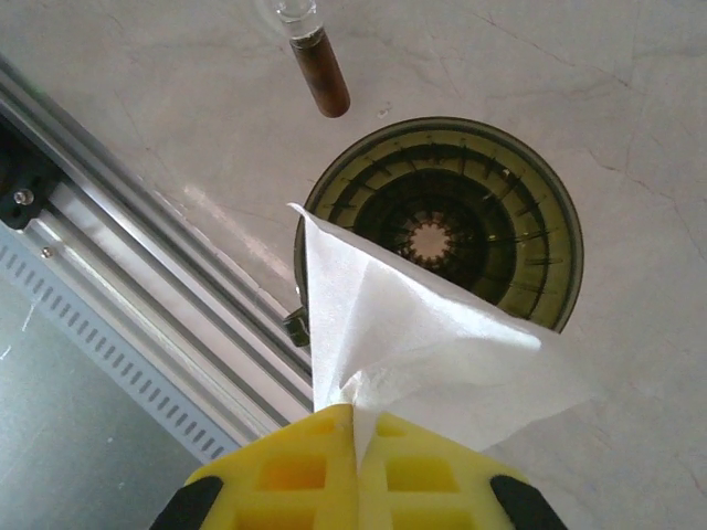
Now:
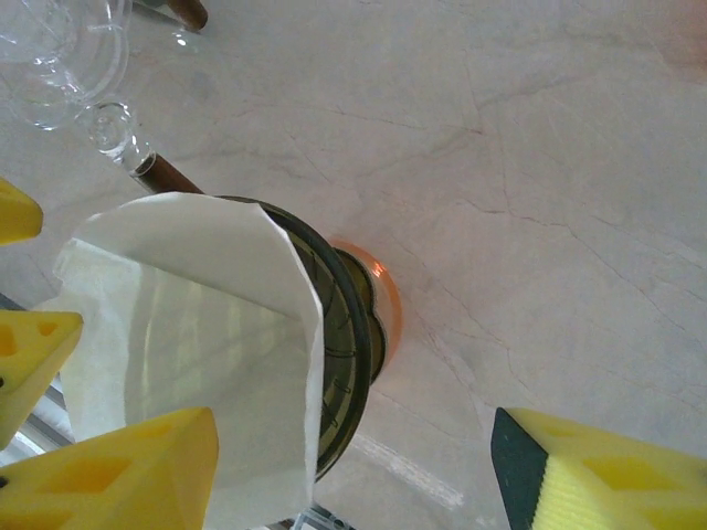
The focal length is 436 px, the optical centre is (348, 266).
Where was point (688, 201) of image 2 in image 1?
out of view
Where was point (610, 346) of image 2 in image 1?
[667, 312]
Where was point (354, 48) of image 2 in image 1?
out of view
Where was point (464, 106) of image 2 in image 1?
[620, 51]
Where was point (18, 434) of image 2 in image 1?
[88, 268]
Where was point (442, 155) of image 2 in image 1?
[580, 98]
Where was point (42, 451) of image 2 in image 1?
[111, 288]
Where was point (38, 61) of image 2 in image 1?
out of view
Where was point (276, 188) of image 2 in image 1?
[402, 87]
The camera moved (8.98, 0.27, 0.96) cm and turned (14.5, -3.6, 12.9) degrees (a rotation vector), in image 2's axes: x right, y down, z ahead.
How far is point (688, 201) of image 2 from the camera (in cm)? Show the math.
Match in image 1: out of view, so can't triangulate
Depth ≈ 26.0 cm
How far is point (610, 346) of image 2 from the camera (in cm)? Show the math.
Match in image 1: (667, 312)
Lens distortion: small
Corrected for the turn = (667, 312) rotated by (-14.5, 3.6, -12.9) degrees = (741, 349)
Shift in x = 741 - 610 = 131 px
Pixels from centre = 741 - 348 = 393 px
Depth = (focal length * move right - pixels from centre * move ahead) / shift = (436 * 8.98 - 393 * 0.96) / 131 = (3915.28 - 377.28) / 131 = 3538 / 131 = 27.0 cm
